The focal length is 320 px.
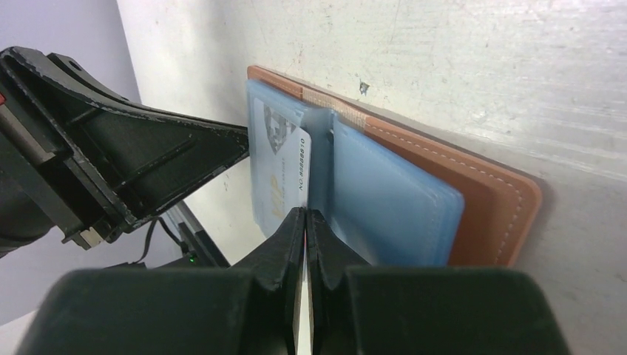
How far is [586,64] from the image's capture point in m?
0.067

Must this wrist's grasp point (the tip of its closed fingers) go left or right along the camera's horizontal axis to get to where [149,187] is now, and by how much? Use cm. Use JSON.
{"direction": "left", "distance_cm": 8.8}

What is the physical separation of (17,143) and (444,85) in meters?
0.182

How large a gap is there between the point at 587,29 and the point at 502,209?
45 mm

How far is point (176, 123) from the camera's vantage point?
0.178m

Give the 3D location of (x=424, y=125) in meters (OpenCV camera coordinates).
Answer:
(0.036, -0.017, 0.103)

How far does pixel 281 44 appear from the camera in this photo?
0.517 feet

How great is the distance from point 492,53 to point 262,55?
0.124 metres

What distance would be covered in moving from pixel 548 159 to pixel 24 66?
0.211 meters

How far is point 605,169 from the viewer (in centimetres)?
6.9

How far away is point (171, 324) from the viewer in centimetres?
3.0

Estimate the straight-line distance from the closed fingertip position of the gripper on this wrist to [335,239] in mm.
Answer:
49

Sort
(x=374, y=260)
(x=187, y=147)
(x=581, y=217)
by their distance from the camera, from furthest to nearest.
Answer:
(x=187, y=147)
(x=374, y=260)
(x=581, y=217)

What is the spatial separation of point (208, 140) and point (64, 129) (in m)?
0.069

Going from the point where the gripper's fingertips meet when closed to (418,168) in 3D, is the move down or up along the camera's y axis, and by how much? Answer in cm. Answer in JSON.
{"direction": "up", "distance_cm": 2.1}

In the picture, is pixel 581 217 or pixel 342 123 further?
pixel 342 123

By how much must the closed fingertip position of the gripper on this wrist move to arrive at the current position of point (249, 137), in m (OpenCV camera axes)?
(-0.032, -0.041, 0.035)

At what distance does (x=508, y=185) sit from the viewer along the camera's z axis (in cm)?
8.5

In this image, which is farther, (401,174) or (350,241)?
(350,241)

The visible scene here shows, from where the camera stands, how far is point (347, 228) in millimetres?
136

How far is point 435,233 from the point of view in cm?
9.6

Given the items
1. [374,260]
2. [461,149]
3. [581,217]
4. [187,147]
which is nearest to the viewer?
[581,217]

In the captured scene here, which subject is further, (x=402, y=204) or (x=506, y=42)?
(x=402, y=204)

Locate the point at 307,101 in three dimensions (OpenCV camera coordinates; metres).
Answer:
(-0.002, -0.035, 0.150)

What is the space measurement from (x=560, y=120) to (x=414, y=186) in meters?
0.040

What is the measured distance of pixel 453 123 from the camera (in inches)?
3.73

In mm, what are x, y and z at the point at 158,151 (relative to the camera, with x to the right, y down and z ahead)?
(-85, -14, 178)
